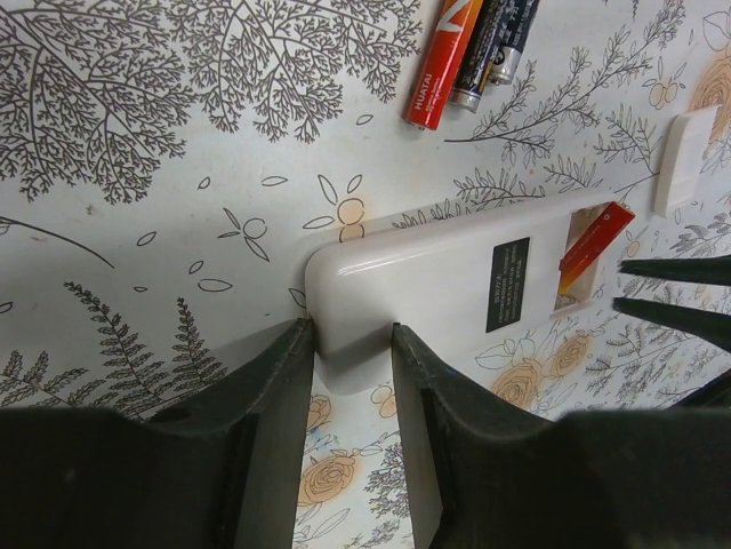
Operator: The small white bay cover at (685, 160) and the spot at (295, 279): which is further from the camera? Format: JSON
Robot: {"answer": "small white bay cover at (685, 160)"}
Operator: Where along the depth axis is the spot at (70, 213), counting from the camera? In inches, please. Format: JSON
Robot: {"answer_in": 4.3}
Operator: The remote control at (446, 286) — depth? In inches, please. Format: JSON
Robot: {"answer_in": 6.0}
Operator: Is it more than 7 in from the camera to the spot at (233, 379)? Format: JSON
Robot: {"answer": false}
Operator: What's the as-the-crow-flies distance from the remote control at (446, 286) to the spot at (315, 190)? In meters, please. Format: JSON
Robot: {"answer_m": 0.055}
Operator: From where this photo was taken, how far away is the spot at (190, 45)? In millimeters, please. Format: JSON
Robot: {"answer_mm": 106}
